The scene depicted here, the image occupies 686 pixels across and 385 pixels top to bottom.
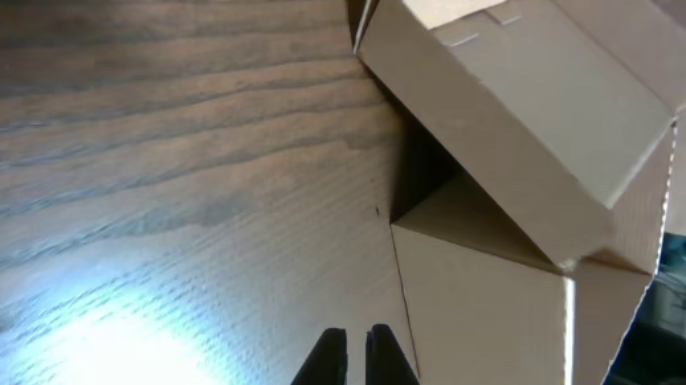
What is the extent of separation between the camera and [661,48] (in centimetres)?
27.5

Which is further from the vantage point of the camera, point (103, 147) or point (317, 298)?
point (317, 298)

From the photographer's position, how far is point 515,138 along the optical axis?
16.9 centimetres

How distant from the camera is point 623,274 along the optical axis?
34.6 centimetres

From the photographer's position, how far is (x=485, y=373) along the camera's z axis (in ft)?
0.82

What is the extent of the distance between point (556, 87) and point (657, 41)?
3.56 inches

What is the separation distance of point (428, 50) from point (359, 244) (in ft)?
0.36

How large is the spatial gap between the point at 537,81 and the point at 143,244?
0.728 feet

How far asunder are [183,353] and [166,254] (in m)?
0.04

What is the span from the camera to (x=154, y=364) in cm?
16.7

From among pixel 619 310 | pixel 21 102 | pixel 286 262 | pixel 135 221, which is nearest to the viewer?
pixel 21 102

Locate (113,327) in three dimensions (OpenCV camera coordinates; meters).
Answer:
(-0.082, 0.049, 0.154)

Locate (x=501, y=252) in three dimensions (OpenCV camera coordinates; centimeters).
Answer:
(7.5, 2.8, 20.1)

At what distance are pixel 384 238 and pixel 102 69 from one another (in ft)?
0.55

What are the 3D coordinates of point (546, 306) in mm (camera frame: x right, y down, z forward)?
(92, 52, 192)

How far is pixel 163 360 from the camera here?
16.9 cm

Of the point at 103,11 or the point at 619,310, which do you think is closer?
the point at 103,11

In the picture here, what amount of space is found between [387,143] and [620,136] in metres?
0.14

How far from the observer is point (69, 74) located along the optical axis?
0.13 m

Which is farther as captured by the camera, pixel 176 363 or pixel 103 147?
pixel 176 363

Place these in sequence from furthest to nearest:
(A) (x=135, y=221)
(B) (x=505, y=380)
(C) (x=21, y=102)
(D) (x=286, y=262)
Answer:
(B) (x=505, y=380) > (D) (x=286, y=262) > (A) (x=135, y=221) > (C) (x=21, y=102)

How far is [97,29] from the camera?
0.14 metres

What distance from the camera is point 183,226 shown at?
0.547 ft
